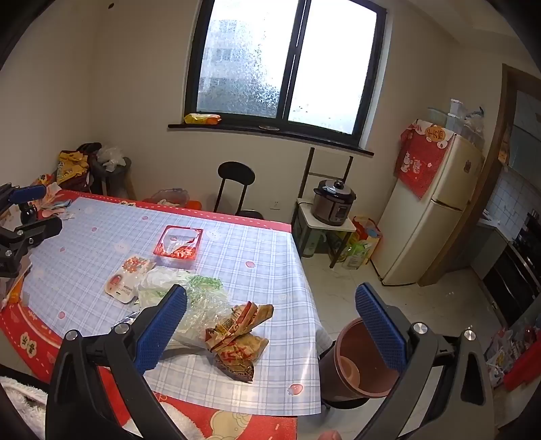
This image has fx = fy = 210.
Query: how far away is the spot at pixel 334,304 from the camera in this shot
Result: 1.39 m
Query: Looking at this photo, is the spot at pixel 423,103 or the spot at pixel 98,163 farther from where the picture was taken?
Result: The spot at pixel 423,103
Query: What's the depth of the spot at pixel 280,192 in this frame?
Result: 1.68 m
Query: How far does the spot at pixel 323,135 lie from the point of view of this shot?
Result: 1.53 m
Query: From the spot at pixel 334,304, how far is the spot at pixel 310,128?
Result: 1.35 m
